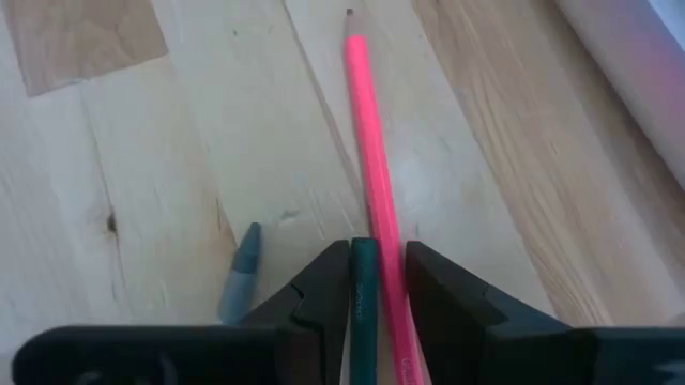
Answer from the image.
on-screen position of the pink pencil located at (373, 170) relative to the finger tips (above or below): above
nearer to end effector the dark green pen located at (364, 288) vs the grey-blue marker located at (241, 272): the dark green pen
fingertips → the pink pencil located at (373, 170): 1.0 in
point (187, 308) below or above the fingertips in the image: below
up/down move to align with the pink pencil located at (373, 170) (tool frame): 1.0 in up
